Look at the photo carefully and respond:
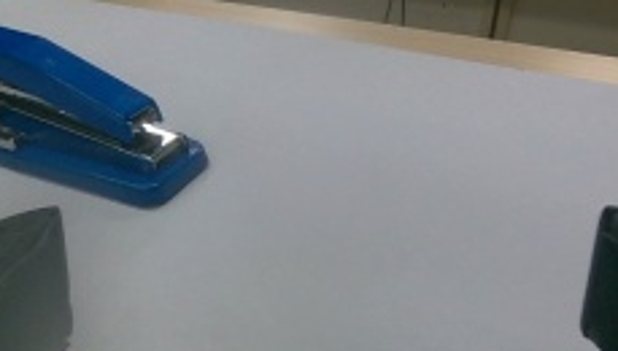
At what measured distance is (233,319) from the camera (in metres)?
0.208

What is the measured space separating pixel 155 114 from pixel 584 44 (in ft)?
4.542

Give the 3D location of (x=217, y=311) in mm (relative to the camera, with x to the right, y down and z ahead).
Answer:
(-34, 50, 211)

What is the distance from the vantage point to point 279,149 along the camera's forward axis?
1.004 feet

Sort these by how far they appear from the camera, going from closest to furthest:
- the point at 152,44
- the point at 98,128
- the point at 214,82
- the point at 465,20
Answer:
1. the point at 98,128
2. the point at 214,82
3. the point at 152,44
4. the point at 465,20

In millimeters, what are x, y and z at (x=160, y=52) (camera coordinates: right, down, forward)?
(-106, -87, 415)

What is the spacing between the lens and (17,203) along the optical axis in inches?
10.40

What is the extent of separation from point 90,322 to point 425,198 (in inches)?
6.00

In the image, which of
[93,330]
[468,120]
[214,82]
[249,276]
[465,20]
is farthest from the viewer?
[465,20]

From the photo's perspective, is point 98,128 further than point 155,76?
No

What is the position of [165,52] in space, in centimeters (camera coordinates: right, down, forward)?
(-10.2, -8.7, 41.5)

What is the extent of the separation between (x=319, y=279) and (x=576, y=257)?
0.335 feet

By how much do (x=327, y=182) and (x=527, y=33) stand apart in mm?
1325

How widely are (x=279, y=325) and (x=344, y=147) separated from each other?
12.5cm

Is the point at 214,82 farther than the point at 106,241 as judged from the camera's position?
Yes

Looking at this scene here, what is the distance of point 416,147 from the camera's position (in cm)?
30.8

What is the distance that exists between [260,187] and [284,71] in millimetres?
133

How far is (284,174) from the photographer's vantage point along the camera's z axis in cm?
28.7

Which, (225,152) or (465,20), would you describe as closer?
(225,152)

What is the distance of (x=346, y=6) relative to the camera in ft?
5.040

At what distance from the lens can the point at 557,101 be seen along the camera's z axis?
1.140ft

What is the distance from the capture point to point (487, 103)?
0.347 m

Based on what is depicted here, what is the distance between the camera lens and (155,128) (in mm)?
282
